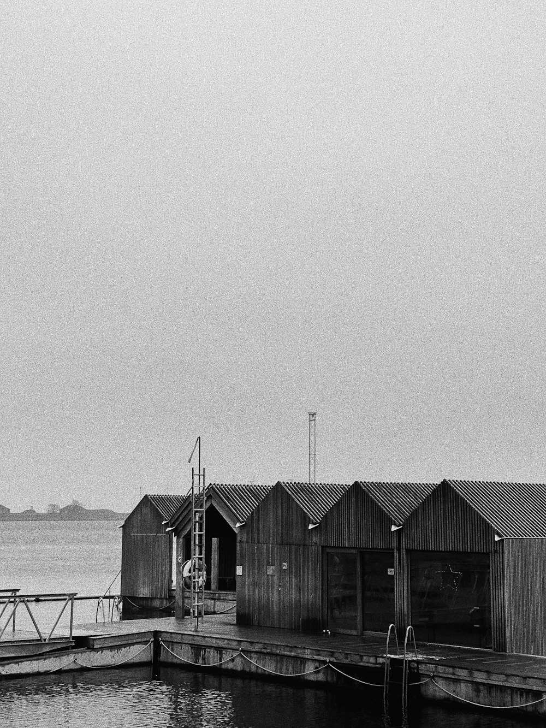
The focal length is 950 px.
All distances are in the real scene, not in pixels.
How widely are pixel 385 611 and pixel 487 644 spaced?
327cm

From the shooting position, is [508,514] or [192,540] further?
[192,540]

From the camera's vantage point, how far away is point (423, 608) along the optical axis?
25125 mm

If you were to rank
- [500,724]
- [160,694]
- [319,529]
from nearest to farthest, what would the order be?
[500,724] < [160,694] < [319,529]

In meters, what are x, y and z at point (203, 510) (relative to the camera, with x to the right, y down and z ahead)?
(-2.15, 4.55, 29.39)

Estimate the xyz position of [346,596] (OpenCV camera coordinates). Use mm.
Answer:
(2107, 6608, 27047)

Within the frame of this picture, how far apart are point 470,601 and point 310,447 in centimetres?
2361

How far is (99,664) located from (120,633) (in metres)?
1.06

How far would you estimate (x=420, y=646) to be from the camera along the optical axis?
24.6 meters

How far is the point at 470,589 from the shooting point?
79.0 feet

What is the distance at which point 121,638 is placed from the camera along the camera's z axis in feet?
87.9

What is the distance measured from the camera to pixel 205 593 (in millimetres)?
36094

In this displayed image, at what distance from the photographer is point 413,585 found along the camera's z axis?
2545 centimetres

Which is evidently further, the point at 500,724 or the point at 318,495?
the point at 318,495

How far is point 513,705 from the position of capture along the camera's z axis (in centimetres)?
2003

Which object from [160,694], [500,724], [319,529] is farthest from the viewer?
[319,529]

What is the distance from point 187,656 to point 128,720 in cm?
577

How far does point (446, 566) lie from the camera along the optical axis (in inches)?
976

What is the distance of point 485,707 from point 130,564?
24189 mm

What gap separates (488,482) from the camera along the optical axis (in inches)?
1081

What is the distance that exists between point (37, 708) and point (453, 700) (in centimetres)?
953

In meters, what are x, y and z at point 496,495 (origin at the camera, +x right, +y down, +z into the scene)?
(6.12, 3.59, 25.98)

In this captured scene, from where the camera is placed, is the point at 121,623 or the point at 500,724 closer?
the point at 500,724
